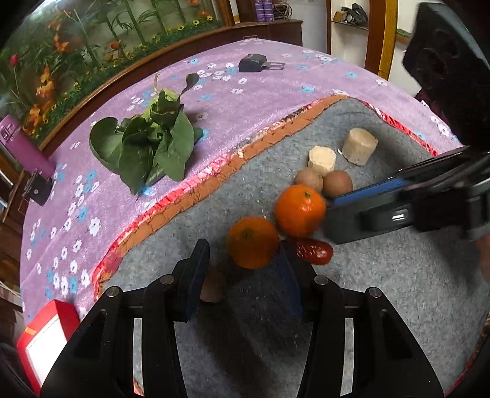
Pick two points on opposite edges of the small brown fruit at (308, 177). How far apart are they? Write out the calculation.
Physical size ≈ 2.1 cm
Opposite edges: (296, 173), (323, 183)
Apparent size = sqrt((323 - 296)^2 + (183 - 173)^2) = 29 px
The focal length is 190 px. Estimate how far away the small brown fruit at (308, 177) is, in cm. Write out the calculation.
Depth = focal length * physical size / apparent size = 190 * 2.1 / 29 = 13.8 cm
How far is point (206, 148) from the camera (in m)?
0.199
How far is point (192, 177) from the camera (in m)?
0.169
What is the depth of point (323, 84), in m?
0.247
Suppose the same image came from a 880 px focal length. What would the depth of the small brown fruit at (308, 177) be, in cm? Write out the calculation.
Depth = focal length * physical size / apparent size = 880 * 2.1 / 29 = 63.7 cm
